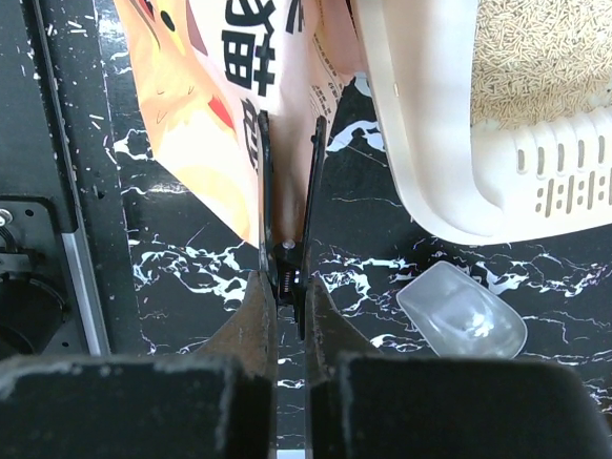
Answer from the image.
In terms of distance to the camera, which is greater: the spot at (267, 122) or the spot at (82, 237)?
the spot at (82, 237)
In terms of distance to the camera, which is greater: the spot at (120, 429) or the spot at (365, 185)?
the spot at (365, 185)
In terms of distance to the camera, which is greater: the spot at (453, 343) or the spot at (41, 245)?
the spot at (453, 343)
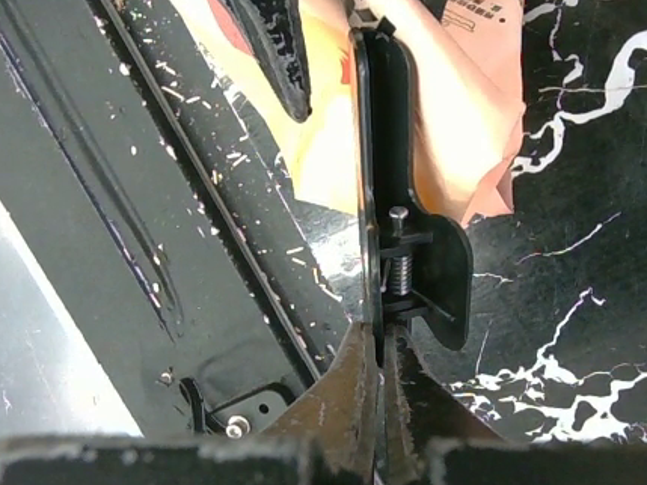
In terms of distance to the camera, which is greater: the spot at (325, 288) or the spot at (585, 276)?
the spot at (325, 288)
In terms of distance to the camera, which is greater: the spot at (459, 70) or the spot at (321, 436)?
the spot at (459, 70)
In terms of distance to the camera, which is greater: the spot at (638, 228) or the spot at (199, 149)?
the spot at (199, 149)
